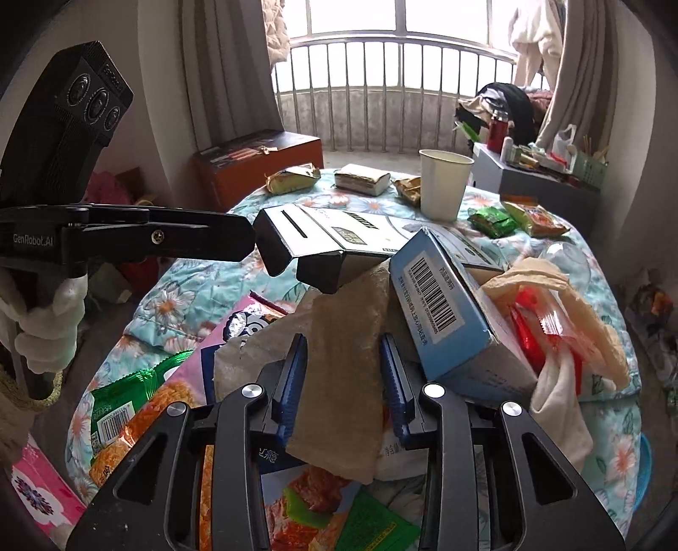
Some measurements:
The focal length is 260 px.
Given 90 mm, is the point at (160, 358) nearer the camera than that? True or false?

false

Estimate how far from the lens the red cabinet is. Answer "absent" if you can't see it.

806 mm

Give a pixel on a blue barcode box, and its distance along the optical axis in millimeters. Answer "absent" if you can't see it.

(449, 305), 93 mm

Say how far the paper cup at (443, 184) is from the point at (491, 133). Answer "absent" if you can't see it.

929 mm

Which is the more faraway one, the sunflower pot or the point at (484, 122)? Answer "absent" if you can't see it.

absent

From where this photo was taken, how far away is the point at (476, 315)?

83 mm

